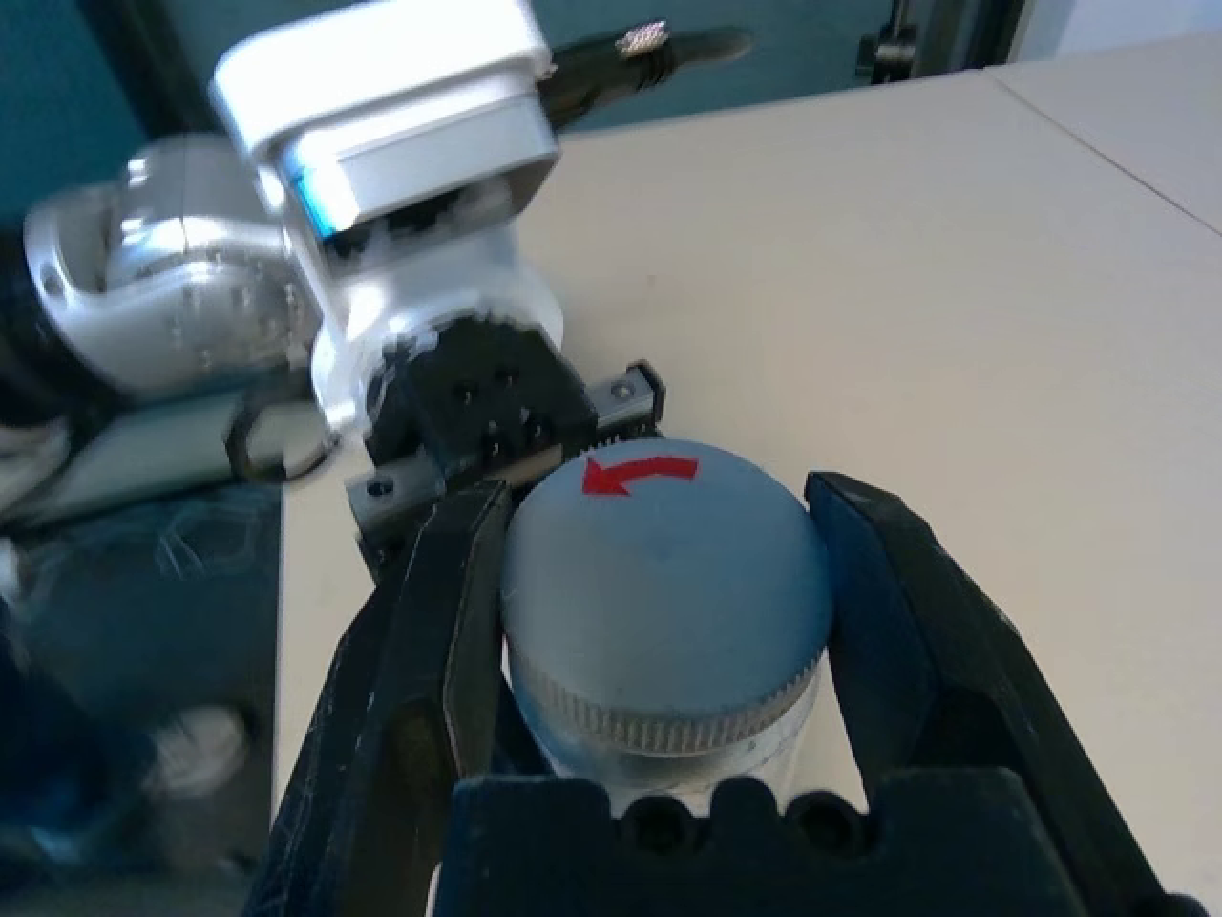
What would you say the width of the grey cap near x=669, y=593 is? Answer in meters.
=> I'd put it at 0.047 m.
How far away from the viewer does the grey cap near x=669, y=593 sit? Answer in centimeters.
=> Roughly 10.8 cm.
